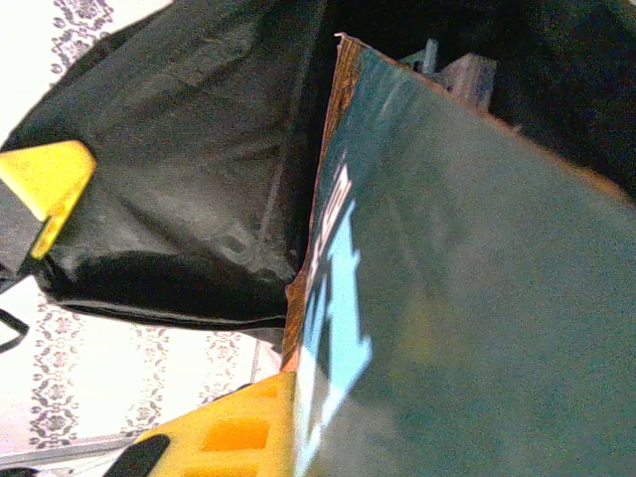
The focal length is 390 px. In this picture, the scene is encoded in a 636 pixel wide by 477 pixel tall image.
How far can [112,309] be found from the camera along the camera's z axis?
0.242m

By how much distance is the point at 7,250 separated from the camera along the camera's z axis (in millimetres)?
186

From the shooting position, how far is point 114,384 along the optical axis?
680mm

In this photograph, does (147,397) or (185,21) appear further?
(147,397)

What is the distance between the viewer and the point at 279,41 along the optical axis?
26.1cm

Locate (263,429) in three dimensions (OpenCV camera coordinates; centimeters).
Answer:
(-0.9, 3.2, 6.7)

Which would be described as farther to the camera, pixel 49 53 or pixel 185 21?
pixel 49 53

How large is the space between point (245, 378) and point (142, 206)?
63.4cm

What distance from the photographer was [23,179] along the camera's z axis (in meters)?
0.177

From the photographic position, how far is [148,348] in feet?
2.269

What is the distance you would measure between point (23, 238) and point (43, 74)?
48.3 cm

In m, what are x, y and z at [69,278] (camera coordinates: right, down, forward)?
(-0.148, 0.021, 0.230)

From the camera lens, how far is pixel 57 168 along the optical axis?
18.7 centimetres

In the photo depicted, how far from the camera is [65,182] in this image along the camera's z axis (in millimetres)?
188

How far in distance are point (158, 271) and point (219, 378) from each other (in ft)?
1.878

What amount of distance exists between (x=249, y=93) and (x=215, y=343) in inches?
23.21

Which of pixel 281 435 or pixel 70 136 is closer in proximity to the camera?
pixel 281 435
